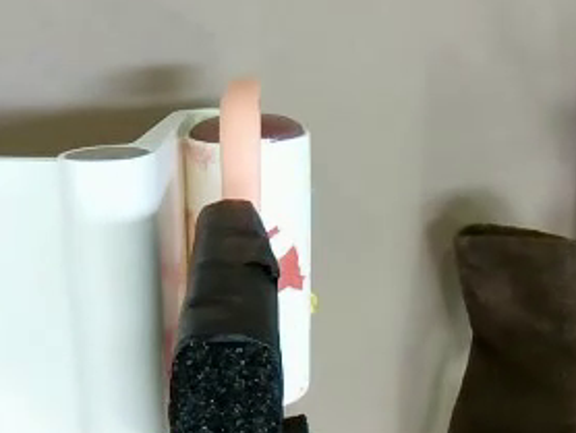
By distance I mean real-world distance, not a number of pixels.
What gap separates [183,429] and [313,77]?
0.761 ft

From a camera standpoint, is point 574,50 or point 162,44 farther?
point 574,50

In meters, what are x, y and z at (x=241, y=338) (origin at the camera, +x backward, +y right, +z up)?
(-0.120, -0.007, -0.020)

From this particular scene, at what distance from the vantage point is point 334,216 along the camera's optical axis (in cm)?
34.8

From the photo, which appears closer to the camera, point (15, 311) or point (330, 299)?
point (15, 311)

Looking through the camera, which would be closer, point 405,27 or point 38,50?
point 38,50

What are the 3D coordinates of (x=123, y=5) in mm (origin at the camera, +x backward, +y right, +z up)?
(-265, -59, 78)

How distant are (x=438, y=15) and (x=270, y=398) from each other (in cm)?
29.1

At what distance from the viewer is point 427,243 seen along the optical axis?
39.1cm

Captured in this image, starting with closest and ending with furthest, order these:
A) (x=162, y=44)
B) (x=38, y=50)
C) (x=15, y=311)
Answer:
1. (x=15, y=311)
2. (x=38, y=50)
3. (x=162, y=44)

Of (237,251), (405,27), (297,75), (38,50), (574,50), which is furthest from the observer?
(574,50)

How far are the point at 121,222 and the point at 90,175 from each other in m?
0.01

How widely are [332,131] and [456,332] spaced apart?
0.15 m

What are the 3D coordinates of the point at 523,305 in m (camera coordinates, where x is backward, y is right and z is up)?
(-0.363, 0.118, -0.043)

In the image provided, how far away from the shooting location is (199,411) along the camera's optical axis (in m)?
0.12

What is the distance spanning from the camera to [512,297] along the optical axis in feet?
1.20

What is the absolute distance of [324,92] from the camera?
0.33 metres

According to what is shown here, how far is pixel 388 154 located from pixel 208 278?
0.23 m

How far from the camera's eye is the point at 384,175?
14.25 inches

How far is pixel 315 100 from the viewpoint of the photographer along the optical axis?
0.33 m

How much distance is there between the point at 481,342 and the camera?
391 mm

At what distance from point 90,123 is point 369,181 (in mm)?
144

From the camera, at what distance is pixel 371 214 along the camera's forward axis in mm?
362
